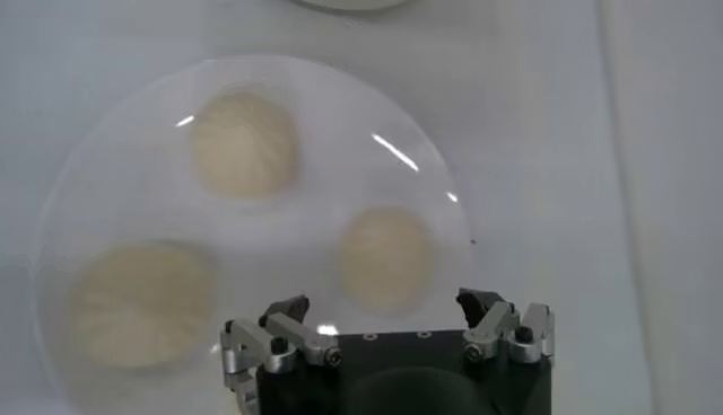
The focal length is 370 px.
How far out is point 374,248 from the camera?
327 mm

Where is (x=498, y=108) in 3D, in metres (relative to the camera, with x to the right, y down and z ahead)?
(0.146, -0.115, 0.404)

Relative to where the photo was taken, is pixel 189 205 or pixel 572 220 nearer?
pixel 189 205

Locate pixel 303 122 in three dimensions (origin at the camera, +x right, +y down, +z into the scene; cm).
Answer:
(-5.2, -7.9, 31.7)

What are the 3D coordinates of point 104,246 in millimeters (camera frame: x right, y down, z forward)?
(-181, 22, 257)

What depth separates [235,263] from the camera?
28.9 cm

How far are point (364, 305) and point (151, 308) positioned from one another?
16.1 centimetres

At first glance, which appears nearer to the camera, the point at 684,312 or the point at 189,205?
the point at 189,205

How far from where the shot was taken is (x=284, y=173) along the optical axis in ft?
1.017

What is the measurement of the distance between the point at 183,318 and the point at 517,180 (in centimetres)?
34.0

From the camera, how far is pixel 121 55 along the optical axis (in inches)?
11.35

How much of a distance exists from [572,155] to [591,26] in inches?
7.34

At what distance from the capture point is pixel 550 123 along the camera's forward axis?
1.392ft

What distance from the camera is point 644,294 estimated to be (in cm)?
41.9

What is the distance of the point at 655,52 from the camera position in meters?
0.496

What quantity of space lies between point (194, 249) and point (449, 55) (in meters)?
0.314

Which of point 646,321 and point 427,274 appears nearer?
point 427,274

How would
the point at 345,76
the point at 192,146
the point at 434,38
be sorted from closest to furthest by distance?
the point at 192,146, the point at 345,76, the point at 434,38

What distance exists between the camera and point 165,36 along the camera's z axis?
302mm

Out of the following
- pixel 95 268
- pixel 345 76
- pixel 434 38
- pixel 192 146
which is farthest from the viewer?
pixel 434 38

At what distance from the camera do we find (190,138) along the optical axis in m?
0.284

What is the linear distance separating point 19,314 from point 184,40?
0.233 meters

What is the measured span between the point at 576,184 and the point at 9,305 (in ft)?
1.692
